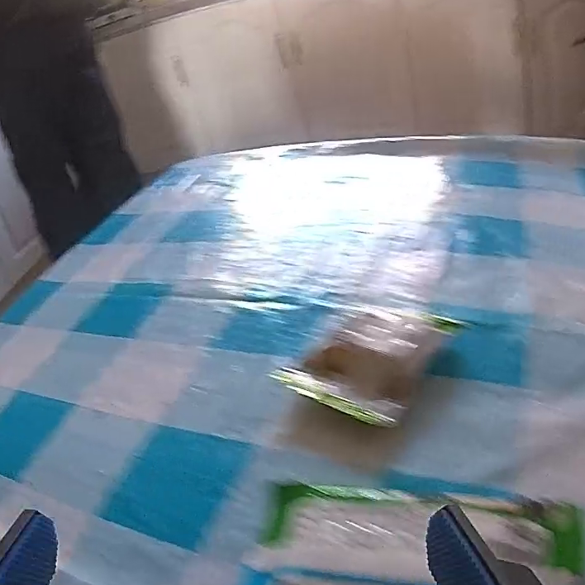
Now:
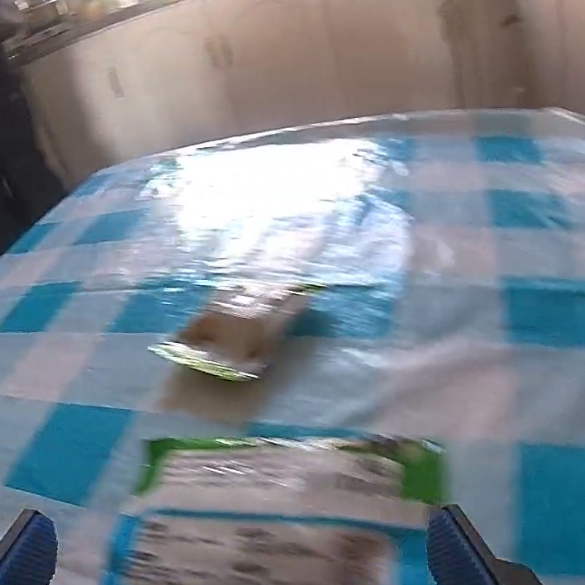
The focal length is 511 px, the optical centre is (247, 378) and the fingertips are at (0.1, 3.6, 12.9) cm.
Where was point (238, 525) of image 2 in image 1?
out of view
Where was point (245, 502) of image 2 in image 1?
[397, 567]
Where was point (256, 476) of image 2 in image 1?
[407, 538]
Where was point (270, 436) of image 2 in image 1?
[414, 490]
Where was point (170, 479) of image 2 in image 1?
[307, 533]
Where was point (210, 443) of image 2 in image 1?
[352, 494]
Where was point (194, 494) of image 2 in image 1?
[338, 554]
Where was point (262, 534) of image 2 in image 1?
out of view
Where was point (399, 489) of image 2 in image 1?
[551, 558]
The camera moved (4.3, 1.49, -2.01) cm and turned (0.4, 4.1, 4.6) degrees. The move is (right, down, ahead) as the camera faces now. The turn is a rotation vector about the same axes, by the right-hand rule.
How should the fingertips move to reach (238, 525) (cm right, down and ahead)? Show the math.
Same point in image 1: out of view, so can't triangulate
Depth: about 16.8 cm
Right of the camera: about -0.3 cm
Down from the camera: about 5.0 cm
From the fingertips = (right, down, depth) - fingertips = (-0.3, 5.0, 16.8) - (0.1, 3.6, 12.9) = (-0.4, 1.4, 3.9) cm
Between the fingers? no
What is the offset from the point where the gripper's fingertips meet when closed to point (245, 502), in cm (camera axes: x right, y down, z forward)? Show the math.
Same point in image 1: (397, 567)
Lens distortion: too large to triangulate
Depth: about 17.3 cm
Right of the camera = (x - centre x) * depth / focal length = (245 - 247) * 17.3 / 511 = -0.1 cm
Down from the camera = (y - centre y) * depth / focal length = (502 - 378) * 17.3 / 511 = 4.2 cm
From the fingertips = (right, down, depth) - fingertips = (-0.1, 4.2, 17.3) - (0.1, 3.6, 12.9) = (-0.2, 0.6, 4.4) cm
Between the fingers? no
